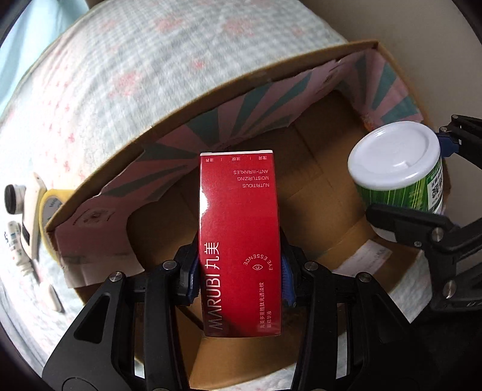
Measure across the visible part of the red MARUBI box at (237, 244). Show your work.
Actual span ≈ 3.8 cm
Edge pixels: (199, 246), (279, 242)
Apparent span = √((279 - 199)² + (246 - 242)²) = 80 px
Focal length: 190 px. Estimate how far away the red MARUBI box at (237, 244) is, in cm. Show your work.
Distance = focal length · actual span / apparent span = 190 · 3.8 / 80 = 9.0 cm
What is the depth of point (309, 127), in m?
0.183
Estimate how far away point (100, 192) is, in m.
0.087
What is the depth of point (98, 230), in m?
0.122
